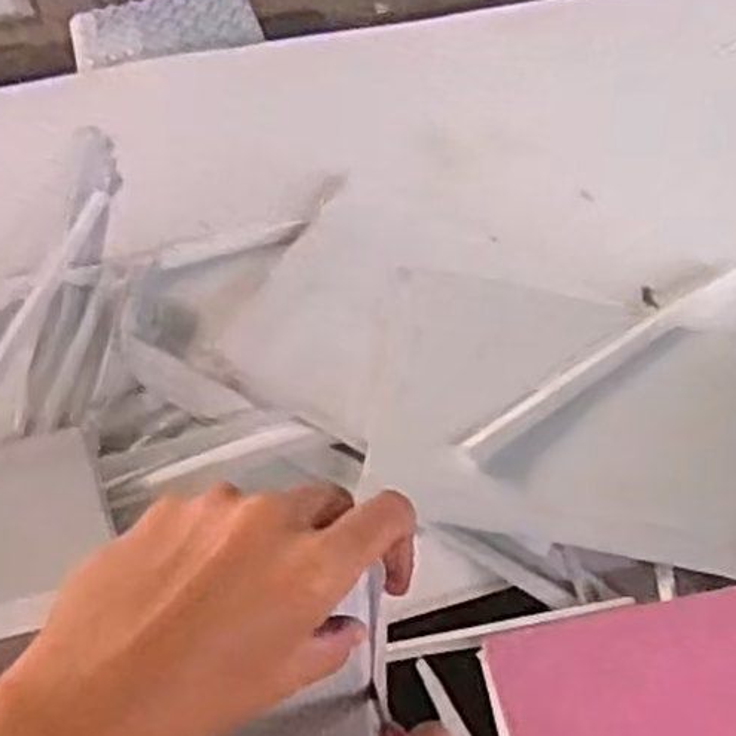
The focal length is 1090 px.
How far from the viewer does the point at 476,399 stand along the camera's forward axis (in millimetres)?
648

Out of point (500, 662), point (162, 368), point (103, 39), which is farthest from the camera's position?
point (103, 39)

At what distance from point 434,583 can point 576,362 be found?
16.9 cm

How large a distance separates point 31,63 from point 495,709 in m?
0.717

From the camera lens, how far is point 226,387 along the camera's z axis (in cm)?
69.6

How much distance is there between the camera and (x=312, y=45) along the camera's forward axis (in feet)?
2.893

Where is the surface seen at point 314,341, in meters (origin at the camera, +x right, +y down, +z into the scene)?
(-0.033, -0.017, 0.679)

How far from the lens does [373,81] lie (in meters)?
0.849

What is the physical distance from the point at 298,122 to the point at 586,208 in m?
0.226

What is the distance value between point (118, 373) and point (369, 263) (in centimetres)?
18.1

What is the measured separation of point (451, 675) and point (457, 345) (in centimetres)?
20.4

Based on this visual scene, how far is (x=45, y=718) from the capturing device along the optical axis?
0.925ft

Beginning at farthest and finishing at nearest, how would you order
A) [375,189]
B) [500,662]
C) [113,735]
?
1. [375,189]
2. [500,662]
3. [113,735]

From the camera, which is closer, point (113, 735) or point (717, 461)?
point (113, 735)

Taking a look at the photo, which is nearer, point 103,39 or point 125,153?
point 125,153

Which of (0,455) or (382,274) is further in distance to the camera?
(382,274)

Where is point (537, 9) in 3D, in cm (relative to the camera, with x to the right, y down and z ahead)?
(14.2, -30.0, 90.9)

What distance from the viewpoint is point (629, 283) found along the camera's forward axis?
2.512 ft

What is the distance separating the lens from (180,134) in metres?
0.822

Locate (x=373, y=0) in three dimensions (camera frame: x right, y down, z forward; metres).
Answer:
(0.006, -0.363, 1.074)

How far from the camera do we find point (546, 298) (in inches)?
29.12

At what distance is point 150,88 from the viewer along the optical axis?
0.848 m

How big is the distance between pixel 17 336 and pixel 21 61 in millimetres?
383
